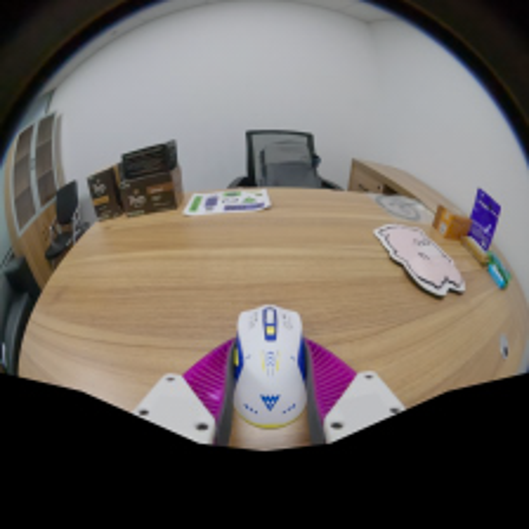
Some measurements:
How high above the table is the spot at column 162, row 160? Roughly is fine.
13 cm
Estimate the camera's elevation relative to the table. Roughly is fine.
19 cm
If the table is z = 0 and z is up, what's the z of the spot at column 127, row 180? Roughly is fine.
10 cm
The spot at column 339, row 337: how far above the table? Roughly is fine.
0 cm
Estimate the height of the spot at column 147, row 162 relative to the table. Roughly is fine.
13 cm
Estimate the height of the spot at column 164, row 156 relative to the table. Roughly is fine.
14 cm
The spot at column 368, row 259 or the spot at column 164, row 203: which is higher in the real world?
the spot at column 164, row 203
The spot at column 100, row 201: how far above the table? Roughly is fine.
6 cm
